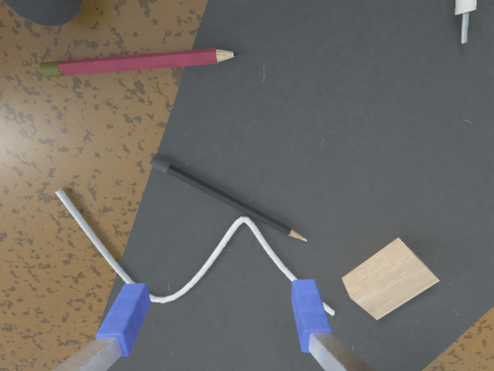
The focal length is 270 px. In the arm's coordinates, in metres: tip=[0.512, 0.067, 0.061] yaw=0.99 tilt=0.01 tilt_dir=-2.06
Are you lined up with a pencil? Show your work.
Pencil: pixel (223, 196)
Going straight down, the gripper lands at: (233, 188)
Offset right in the image ≈ -0.008 m
Offset up in the image ≈ -0.004 m
Image right, in the arm's axes = (cos(yaw), sin(yaw)) = (cos(0.99), sin(0.99)) = (0.549, 0.836)
Image up, in the arm's axes = (-sin(yaw), cos(yaw)) = (-0.836, 0.549)
Move = offset right × image right + offset up × image up = -0.008 × (0.549, 0.836) + (-0.004) × (-0.836, 0.549) = (-0.001, -0.009) m
Target = tip + move = (0.512, 0.067) + (-0.001, -0.009) = (0.511, 0.058) m
Length of the move = √((-0.001)² + (-0.009)²) = 0.009 m
Lined up (within 0.02 m)? 0.009 < 0.02, so yes
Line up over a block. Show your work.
Block: pixel (388, 279)
Going straight down, the gripper lands at: (233, 188)
Offset right in the image ≈ 0.130 m
Offset up in the image ≈ -0.078 m
Image right, in the arm's axes = (cos(yaw), sin(yaw)) = (cos(0.99), sin(0.99)) = (0.549, 0.836)
Image up, in the arm's axes = (-sin(yaw), cos(yaw)) = (-0.836, 0.549)
Move = offset right × image right + offset up × image up = 0.130 × (0.549, 0.836) + (-0.078) × (-0.836, 0.549) = (0.137, 0.066) m
Target = tip + move = (0.512, 0.067) + (0.137, 0.066) = (0.649, 0.133) m
Length of the move = √(0.137² + 0.066²) = 0.152 m
Lined up before the move (within 0.02 m)? 0.152 ≥ 0.02, so no
